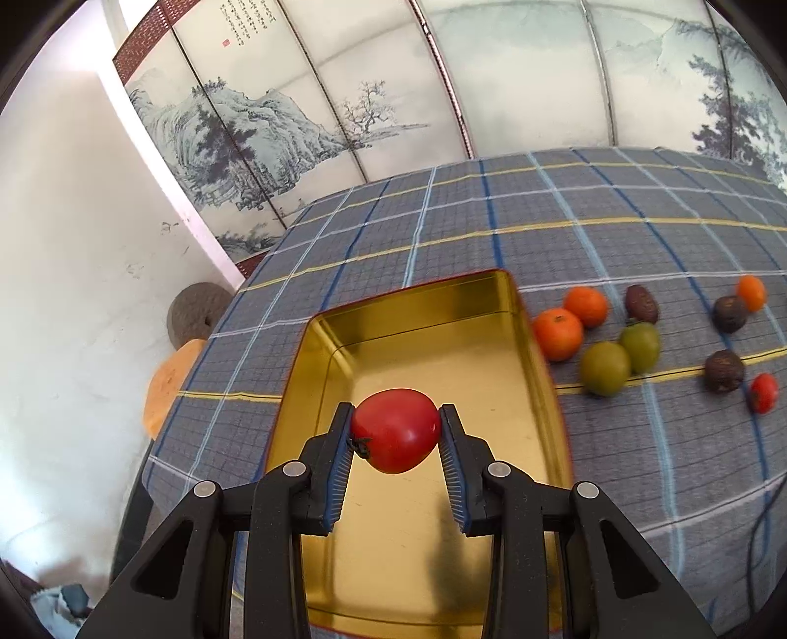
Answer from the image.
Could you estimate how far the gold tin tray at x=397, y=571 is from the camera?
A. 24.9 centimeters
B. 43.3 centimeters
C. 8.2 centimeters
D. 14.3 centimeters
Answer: D
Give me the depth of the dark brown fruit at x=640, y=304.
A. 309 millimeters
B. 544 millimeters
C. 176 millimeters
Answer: C
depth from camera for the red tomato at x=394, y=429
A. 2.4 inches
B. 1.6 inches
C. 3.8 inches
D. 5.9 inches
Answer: C
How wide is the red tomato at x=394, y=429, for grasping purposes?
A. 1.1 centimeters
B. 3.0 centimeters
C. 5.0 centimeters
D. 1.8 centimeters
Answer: B
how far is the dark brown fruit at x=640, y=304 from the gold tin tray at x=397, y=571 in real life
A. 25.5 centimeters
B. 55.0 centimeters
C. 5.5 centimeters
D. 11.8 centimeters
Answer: A
